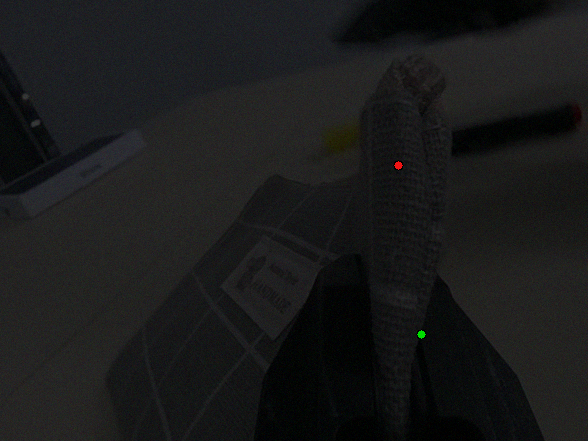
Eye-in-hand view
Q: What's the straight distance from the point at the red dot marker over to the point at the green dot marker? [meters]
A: 0.023 m.
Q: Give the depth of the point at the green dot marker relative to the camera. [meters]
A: 0.066 m.
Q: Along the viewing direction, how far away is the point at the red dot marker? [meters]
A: 0.069 m.
